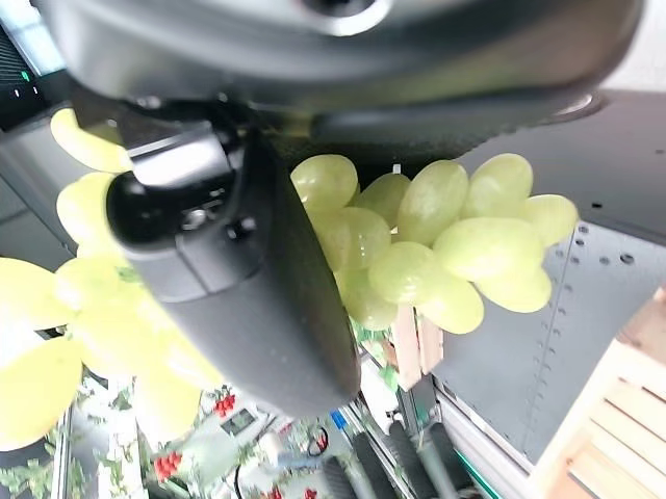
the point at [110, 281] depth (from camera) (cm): 10.1
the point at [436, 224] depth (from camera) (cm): 11.4
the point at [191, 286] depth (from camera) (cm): 5.9
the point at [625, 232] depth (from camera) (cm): 33.4
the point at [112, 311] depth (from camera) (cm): 10.2
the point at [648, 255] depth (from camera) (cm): 32.0
